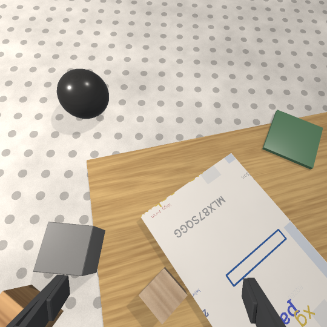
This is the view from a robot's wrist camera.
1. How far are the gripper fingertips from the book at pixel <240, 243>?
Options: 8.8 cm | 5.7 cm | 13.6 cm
13.6 cm
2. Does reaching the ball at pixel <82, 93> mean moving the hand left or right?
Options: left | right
left
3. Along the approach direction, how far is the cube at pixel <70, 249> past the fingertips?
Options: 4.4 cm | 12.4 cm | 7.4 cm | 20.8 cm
7.4 cm
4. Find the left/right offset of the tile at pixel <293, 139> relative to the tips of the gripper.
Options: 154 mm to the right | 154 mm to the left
154 mm to the right
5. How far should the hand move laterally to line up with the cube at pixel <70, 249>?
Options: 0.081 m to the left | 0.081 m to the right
0.081 m to the left
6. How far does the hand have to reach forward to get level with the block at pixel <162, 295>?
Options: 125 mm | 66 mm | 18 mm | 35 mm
66 mm
